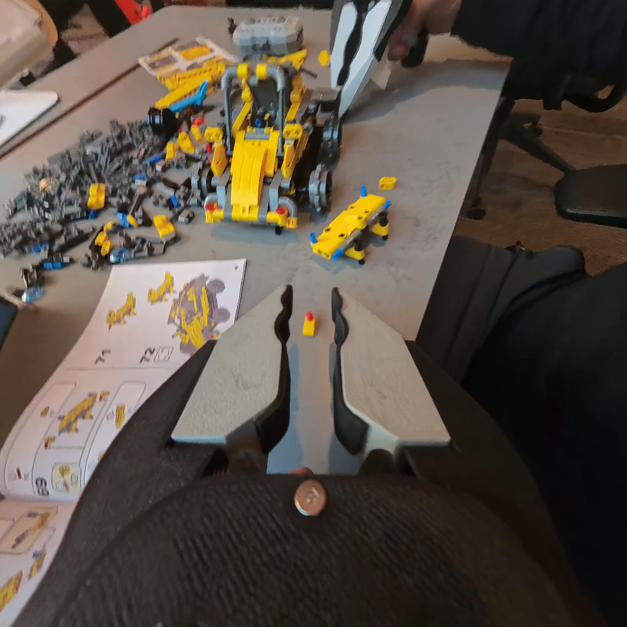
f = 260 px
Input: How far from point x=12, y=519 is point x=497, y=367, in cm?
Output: 34
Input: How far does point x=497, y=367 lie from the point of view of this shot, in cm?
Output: 22
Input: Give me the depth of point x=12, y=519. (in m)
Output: 0.15
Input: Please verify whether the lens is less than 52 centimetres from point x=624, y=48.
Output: Yes
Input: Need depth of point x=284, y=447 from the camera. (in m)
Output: 0.16
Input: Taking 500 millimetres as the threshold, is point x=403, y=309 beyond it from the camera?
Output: No
